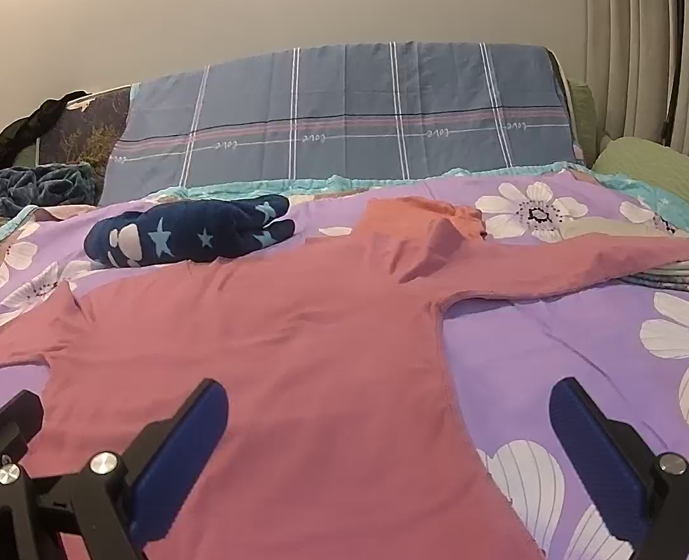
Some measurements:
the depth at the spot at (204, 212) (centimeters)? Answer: 52.3
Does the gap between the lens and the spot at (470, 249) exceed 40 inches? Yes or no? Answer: No
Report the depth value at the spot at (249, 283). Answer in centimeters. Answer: 45.7
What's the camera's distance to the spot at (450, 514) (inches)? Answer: 7.6
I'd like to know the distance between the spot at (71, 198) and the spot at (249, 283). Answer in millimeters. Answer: 994
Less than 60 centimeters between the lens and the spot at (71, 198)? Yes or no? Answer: No
